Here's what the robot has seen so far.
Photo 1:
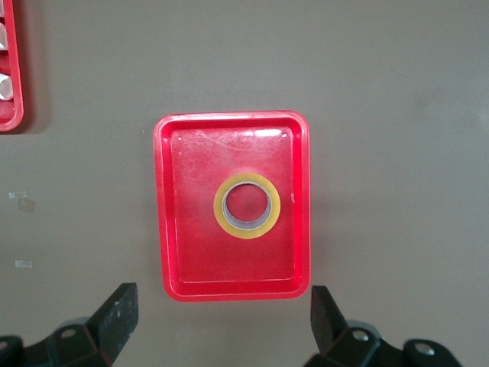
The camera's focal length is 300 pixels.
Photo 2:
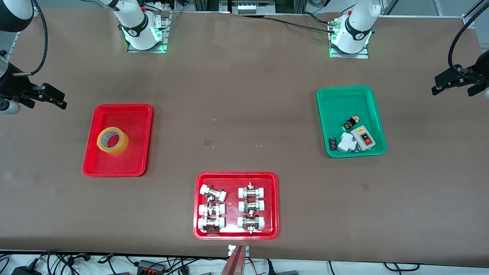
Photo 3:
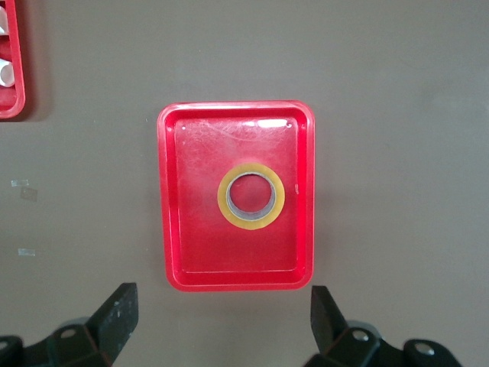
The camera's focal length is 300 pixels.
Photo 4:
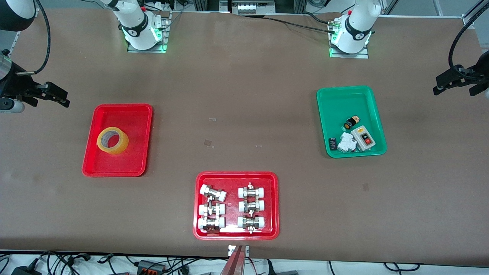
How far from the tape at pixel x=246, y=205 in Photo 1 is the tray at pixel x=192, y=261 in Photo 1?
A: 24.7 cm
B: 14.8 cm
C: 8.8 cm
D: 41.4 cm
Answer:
B: 14.8 cm
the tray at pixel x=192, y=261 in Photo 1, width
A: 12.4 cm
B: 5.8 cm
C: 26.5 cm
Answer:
C: 26.5 cm
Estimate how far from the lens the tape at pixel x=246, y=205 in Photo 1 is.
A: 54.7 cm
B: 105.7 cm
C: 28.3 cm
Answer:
A: 54.7 cm
